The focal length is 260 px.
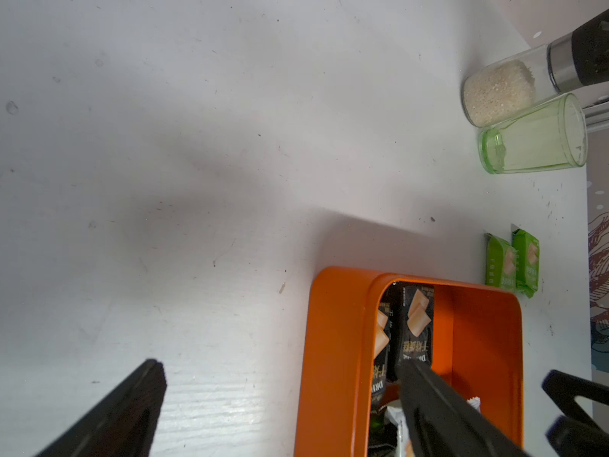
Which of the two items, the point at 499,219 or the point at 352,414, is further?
the point at 499,219

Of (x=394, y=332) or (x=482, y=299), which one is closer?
(x=394, y=332)

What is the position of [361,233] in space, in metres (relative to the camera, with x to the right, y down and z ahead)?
(0.048, 0.004, 0.225)

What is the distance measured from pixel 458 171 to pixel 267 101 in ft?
0.81

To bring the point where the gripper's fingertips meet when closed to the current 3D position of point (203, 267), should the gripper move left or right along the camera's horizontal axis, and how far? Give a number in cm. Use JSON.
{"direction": "left", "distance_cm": 5.4}

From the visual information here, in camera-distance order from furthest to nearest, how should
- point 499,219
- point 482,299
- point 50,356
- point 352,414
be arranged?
1. point 499,219
2. point 482,299
3. point 352,414
4. point 50,356

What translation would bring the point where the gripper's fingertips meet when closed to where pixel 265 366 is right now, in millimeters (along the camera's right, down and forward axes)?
(-19, 37, 75)

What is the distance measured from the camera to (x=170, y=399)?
0.455ft

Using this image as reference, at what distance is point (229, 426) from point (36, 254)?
0.451 feet

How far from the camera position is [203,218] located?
0.15 m

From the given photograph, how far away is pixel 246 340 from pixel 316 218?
0.10m

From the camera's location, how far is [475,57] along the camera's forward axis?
0.35 meters

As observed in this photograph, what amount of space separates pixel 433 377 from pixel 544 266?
18.97 inches

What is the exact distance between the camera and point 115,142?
0.13m

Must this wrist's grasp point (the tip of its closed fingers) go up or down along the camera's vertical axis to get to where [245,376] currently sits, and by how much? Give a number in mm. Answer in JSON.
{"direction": "down", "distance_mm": 40}

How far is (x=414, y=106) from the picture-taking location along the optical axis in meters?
0.28

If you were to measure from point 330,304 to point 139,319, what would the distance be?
0.11 metres

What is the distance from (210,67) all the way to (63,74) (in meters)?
0.08

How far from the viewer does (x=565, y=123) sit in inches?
10.83

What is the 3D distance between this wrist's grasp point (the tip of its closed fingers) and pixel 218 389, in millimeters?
84

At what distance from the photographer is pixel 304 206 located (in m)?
0.19

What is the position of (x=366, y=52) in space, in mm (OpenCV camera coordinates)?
(56, -153, 241)

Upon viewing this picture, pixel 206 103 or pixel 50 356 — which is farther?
pixel 206 103

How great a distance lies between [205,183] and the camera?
0.508 feet

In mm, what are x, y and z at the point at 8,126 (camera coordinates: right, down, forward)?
(-138, -44, 107)

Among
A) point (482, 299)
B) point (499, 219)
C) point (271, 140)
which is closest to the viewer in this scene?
point (271, 140)

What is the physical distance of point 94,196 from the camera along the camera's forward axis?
123mm
